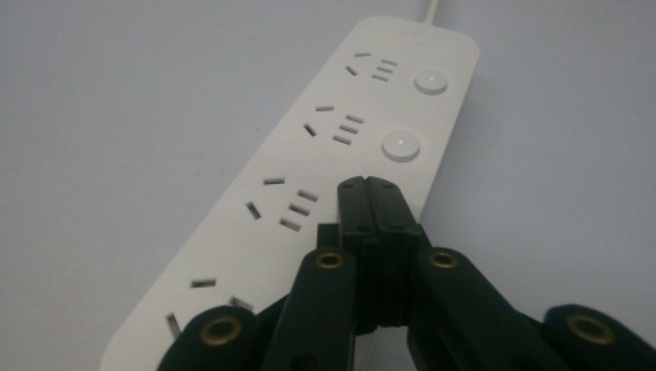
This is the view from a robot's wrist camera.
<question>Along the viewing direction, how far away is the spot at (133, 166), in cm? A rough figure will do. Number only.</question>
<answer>17</answer>
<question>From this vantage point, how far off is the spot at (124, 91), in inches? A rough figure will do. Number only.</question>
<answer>8</answer>
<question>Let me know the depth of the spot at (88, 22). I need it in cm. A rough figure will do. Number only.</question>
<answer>25</answer>
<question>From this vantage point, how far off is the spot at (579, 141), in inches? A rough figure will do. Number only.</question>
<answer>7</answer>
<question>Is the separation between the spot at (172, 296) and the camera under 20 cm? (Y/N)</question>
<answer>Y</answer>
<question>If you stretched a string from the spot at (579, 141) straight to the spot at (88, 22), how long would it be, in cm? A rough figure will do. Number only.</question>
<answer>34</answer>
